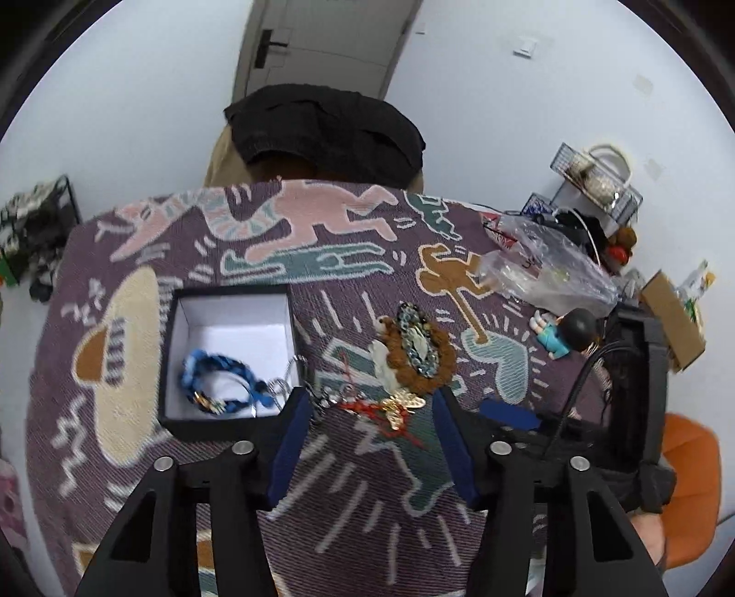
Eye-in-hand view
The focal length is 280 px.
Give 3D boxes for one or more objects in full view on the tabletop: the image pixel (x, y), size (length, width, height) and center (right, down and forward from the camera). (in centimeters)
brown scrunchie: [406, 376], [8.0, 7.3, 2.7], [5.5, 6.2, 27.5] cm

